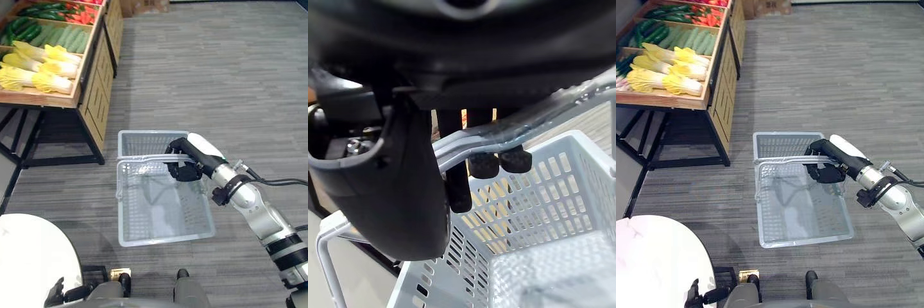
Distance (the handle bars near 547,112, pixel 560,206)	28.6 cm
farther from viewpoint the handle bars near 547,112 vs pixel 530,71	the handle bars near 547,112
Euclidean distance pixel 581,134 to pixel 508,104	22.4 cm
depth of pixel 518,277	34.2 cm
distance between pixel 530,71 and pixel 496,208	30.8 cm
